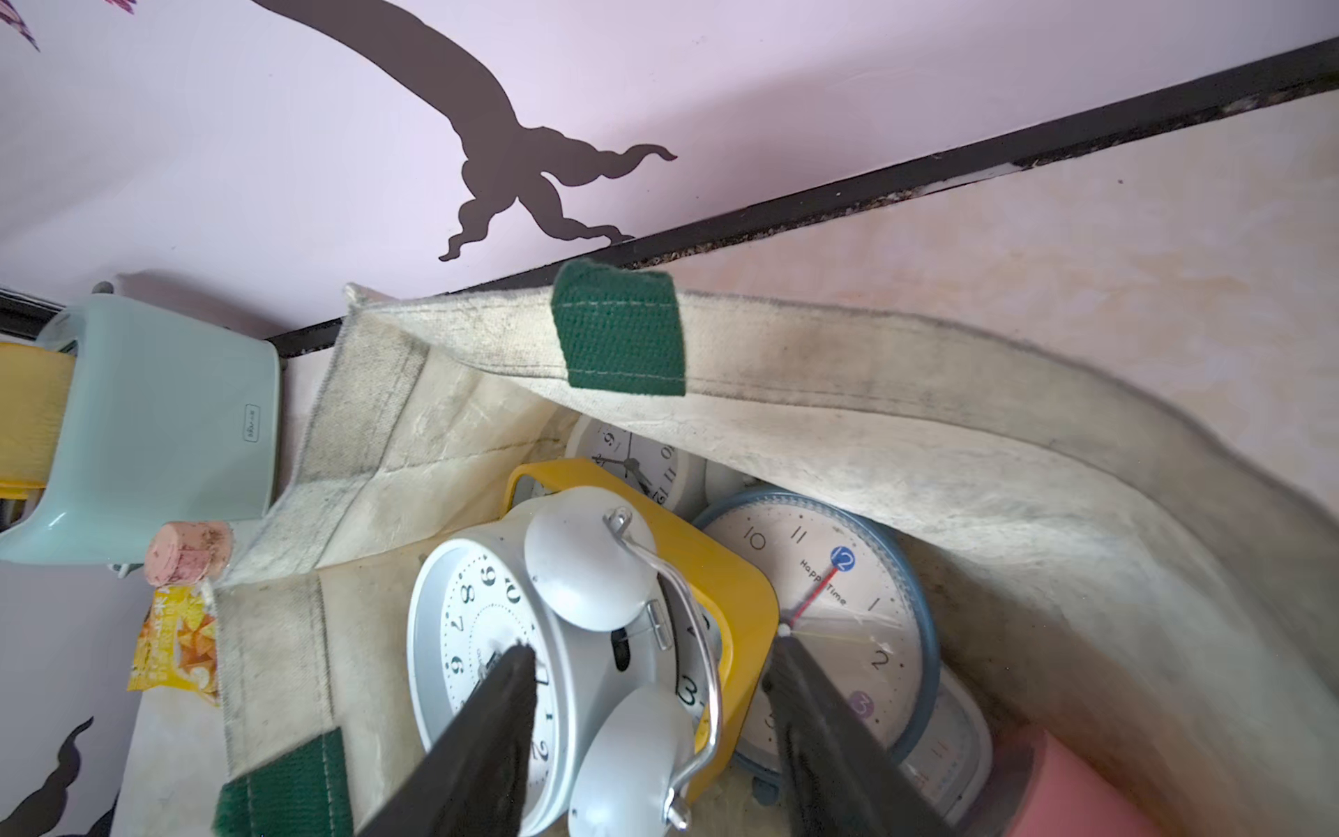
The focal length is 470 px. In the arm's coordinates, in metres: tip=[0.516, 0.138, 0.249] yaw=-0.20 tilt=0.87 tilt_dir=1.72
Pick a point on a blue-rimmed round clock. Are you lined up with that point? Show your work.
Blue-rimmed round clock: pixel (849, 601)
Where the gripper would land, going straight down: (763, 623)
Offset right in the image ≈ 0.035 m
Offset up in the image ≈ 0.008 m
Image right, in the arm's axes = (cos(yaw), sin(yaw)) = (cos(-0.20), sin(-0.20)) = (0.980, -0.199)
Image up, in the arm's axes = (-sin(yaw), cos(yaw)) = (0.199, 0.980)
Move = offset right · image right + offset up · image up = 0.035 · (0.980, -0.199) + 0.008 · (0.199, 0.980) = (0.036, 0.001) m
Target = tip + move = (0.516, 0.138) + (0.036, 0.001) = (0.552, 0.139) m
Length of the move = √(0.036² + 0.001²) = 0.036 m
Lined up (within 0.02 m)? 0.036 ≥ 0.02, so no
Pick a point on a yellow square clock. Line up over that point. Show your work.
Yellow square clock: pixel (723, 573)
Where the gripper would land, going straight down: (763, 623)
Offset right in the image ≈ -0.015 m
Offset up in the image ≈ 0.018 m
Image right, in the arm's axes = (cos(yaw), sin(yaw)) = (cos(-0.20), sin(-0.20)) = (0.980, -0.199)
Image up, in the arm's axes = (-sin(yaw), cos(yaw)) = (0.199, 0.980)
Move = offset right · image right + offset up · image up = -0.015 · (0.980, -0.199) + 0.018 · (0.199, 0.980) = (-0.011, 0.021) m
Target = tip + move = (0.516, 0.138) + (-0.011, 0.021) = (0.505, 0.159) m
Length of the move = √((-0.011)² + 0.021²) = 0.024 m
Lined up already (within 0.02 m)? 0.024 ≥ 0.02, so no
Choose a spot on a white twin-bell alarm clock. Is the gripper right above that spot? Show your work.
White twin-bell alarm clock: pixel (580, 653)
Where the gripper would land, going straight down: (763, 623)
Offset right in the image ≈ -0.050 m
Offset up in the image ≈ -0.007 m
Image right, in the arm's axes = (cos(yaw), sin(yaw)) = (cos(-0.20), sin(-0.20)) = (0.980, -0.199)
Image up, in the arm's axes = (-sin(yaw), cos(yaw)) = (0.199, 0.980)
Move = offset right · image right + offset up · image up = -0.050 · (0.980, -0.199) + (-0.007) · (0.199, 0.980) = (-0.050, 0.003) m
Target = tip + move = (0.516, 0.138) + (-0.050, 0.003) = (0.466, 0.141) m
Length of the move = √((-0.050)² + 0.003²) = 0.050 m
Lined up (within 0.02 m)? 0.050 ≥ 0.02, so no
